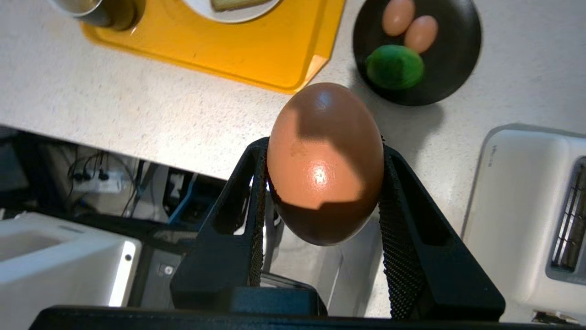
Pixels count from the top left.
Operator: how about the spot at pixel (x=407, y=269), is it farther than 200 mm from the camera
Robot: no
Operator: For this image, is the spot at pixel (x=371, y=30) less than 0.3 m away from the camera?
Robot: no
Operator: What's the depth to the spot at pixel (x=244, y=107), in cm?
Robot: 50.1 cm
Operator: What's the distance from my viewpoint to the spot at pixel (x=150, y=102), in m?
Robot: 0.507 m
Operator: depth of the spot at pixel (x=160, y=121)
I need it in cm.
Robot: 50.9 cm
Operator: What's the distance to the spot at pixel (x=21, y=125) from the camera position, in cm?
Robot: 51.9 cm
